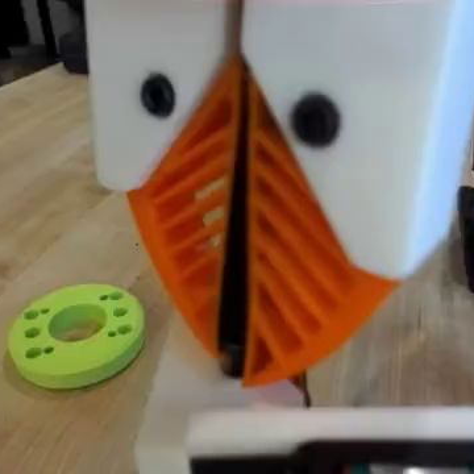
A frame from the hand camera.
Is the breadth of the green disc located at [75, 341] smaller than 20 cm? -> Yes.
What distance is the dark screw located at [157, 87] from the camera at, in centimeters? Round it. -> Around 13 cm.
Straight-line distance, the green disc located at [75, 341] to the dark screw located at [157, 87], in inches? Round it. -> Around 11 in.
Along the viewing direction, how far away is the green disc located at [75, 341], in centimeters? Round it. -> Around 35 cm.
